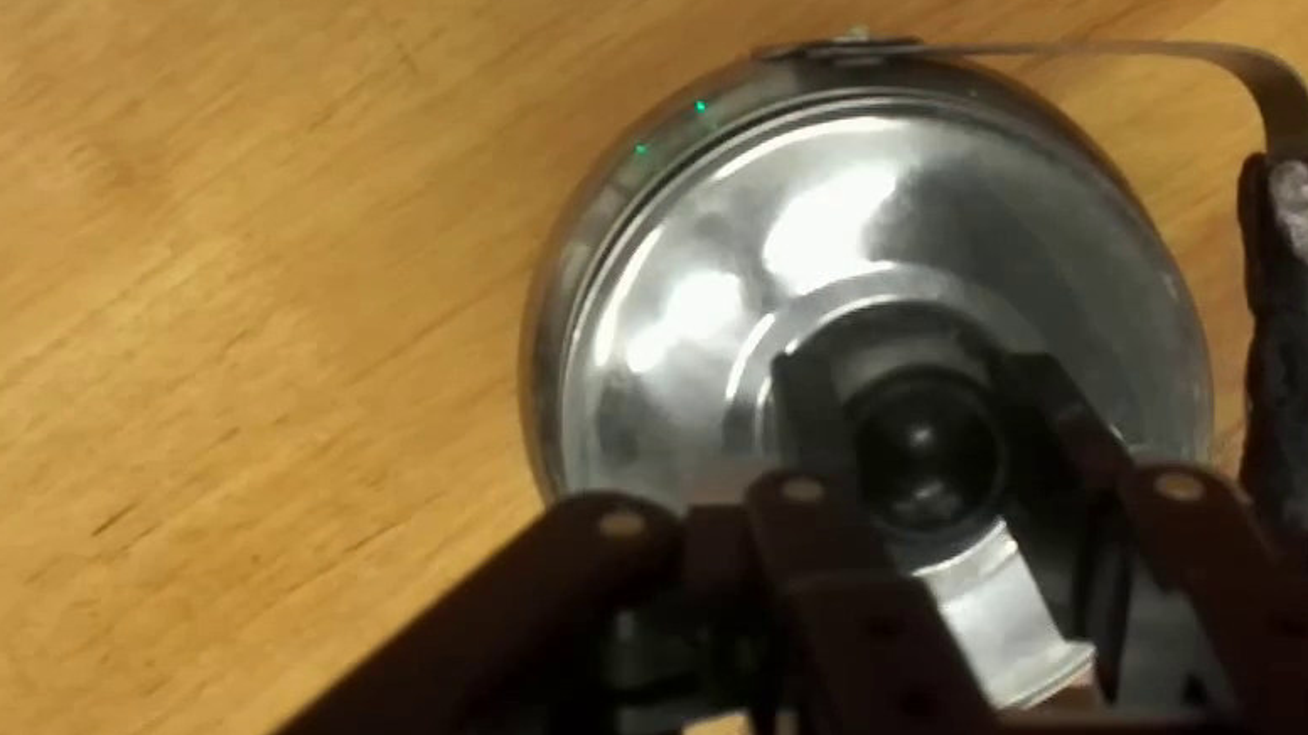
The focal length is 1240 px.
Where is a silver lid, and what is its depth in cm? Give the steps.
Location: (831, 191)
Endpoints: (535, 301), (1161, 243)
Size in the image = sqrt((1161 - 535)**2 + (301 - 243)**2) = 629 px
True size ~ 9.3 cm
Distance = focal length * true size / size in the image = 1240 * 9.3 / 629 = 18.3 cm
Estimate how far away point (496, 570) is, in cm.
11.2
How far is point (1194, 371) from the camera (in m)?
0.181
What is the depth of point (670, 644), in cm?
11.6
